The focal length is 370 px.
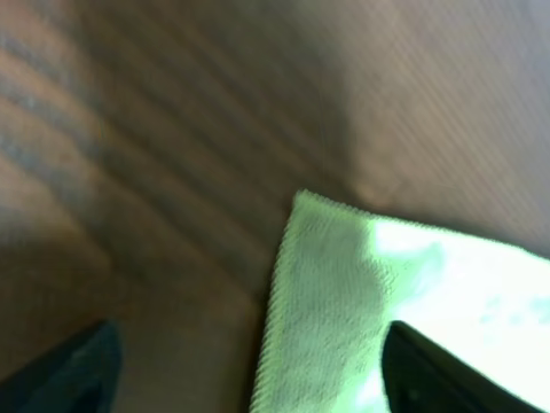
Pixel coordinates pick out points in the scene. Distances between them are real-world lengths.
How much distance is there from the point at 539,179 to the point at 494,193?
5.7 cm

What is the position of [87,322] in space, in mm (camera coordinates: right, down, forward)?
(-50, 31, 96)

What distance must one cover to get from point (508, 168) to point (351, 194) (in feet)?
0.42

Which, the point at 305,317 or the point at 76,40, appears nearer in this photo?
the point at 76,40

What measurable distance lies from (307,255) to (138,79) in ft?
0.27

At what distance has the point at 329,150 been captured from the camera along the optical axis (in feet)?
0.47

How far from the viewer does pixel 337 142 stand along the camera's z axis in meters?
0.14

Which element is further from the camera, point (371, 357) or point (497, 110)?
point (497, 110)

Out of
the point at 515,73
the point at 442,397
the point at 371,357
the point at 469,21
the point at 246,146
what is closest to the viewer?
the point at 442,397

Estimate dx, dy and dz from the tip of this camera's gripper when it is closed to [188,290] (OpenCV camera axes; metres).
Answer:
(-0.019, -0.008, 0.017)

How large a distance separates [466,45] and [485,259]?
107mm

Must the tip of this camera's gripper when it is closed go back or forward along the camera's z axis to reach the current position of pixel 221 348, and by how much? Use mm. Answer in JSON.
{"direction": "forward", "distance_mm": 25}

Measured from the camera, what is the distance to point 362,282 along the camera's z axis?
150 mm

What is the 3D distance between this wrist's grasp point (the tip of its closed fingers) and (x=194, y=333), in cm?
2.6

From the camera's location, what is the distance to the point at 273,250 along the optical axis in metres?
0.13

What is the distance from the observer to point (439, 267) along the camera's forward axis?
170 mm

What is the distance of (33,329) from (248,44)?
10.3 centimetres

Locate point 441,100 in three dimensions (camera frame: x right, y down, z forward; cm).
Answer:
(7.9, -5.1, 18.3)

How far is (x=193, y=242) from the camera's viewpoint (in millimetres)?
112

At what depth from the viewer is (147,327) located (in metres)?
0.10

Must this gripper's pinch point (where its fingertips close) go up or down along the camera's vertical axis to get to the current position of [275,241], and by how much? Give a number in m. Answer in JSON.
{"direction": "up", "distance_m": 0.022}

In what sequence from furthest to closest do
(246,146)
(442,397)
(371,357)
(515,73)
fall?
(515,73)
(371,357)
(246,146)
(442,397)

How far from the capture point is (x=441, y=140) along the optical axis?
18.5cm

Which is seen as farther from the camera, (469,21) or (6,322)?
(469,21)

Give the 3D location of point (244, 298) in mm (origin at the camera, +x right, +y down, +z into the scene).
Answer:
(-10, 31, 124)

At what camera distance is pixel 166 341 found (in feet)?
0.36
